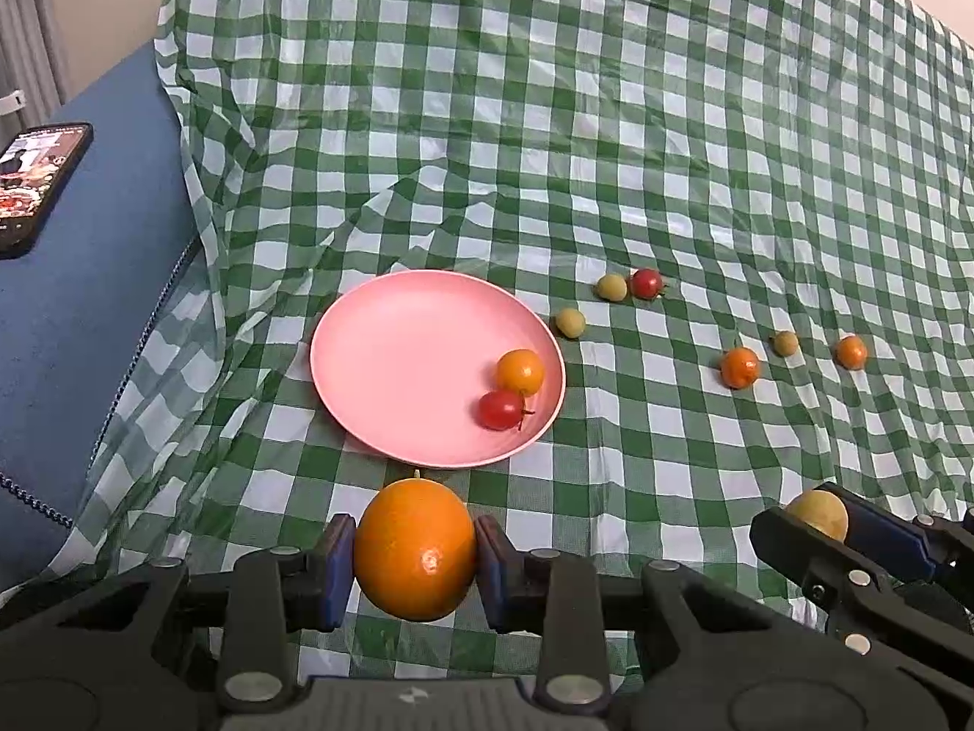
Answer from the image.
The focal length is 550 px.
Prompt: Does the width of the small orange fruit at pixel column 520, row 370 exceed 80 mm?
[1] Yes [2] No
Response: [2] No

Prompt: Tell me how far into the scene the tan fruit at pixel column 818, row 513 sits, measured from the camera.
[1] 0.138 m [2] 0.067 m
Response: [1] 0.138 m

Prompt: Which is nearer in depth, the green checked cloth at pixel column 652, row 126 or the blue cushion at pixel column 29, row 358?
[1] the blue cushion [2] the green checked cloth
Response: [1] the blue cushion

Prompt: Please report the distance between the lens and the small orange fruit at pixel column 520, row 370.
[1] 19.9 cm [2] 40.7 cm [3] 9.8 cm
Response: [2] 40.7 cm

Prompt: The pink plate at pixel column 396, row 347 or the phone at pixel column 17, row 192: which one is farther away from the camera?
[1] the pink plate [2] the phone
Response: [1] the pink plate

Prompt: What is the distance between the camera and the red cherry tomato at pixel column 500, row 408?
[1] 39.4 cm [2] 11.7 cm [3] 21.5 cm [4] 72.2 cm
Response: [1] 39.4 cm

